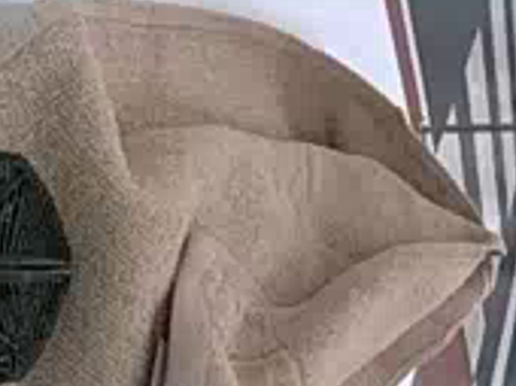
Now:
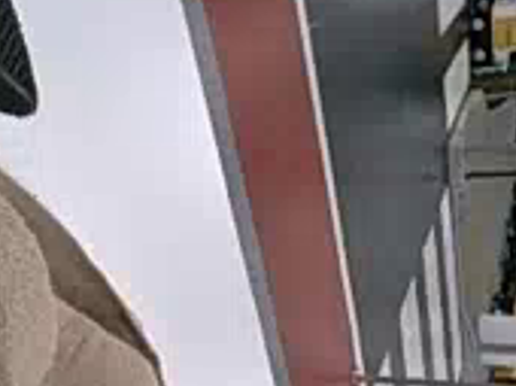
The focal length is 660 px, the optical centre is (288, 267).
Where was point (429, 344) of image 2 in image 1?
[496, 102]
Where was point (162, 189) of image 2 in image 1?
out of view
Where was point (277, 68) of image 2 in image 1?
out of view
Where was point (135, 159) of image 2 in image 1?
out of view
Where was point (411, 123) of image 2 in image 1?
out of view
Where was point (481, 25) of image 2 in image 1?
out of view
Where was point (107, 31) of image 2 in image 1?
out of view
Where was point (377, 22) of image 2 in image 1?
out of view
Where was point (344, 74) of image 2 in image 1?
out of view
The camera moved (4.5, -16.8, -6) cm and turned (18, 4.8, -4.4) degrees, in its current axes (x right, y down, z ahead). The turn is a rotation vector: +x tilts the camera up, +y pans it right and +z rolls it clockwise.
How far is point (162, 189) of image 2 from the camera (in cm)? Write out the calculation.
Same point in image 1: out of view, so can't triangulate
Estimated depth ≈ 44.7 cm
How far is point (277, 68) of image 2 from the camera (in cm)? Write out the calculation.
Same point in image 1: out of view, so can't triangulate
Estimated depth ≈ 289.1 cm
